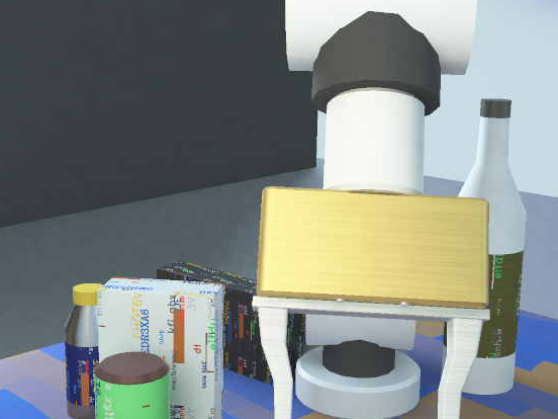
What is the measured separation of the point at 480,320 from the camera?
477 millimetres

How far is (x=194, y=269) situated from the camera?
101.4 centimetres

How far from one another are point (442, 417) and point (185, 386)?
270 millimetres

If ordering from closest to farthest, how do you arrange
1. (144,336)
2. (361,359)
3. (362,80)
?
1. (362,80)
2. (144,336)
3. (361,359)

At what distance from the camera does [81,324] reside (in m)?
0.83

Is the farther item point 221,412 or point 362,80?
point 221,412

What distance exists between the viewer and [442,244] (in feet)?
1.56

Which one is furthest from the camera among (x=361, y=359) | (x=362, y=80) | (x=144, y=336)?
(x=361, y=359)

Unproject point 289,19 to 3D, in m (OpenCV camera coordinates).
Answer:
(0.006, -0.106, 0.494)

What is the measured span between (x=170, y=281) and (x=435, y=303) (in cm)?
28.9

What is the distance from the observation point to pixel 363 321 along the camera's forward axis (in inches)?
33.34

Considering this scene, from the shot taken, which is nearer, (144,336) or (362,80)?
(362,80)

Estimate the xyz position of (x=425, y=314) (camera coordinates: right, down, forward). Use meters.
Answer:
(0.078, 0.056, 0.477)

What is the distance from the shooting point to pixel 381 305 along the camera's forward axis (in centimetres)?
47.8

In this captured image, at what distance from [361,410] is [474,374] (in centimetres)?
14.4

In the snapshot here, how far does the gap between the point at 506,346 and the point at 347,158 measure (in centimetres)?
50.6

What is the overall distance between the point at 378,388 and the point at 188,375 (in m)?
0.24

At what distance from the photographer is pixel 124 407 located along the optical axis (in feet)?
2.01

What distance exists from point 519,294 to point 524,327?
0.748 feet

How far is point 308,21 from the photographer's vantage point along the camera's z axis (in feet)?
1.62

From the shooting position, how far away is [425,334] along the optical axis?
109.6 cm

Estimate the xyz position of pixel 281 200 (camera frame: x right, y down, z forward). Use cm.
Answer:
(0.1, -0.5, 47.9)

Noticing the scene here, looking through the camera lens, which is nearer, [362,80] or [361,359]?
[362,80]
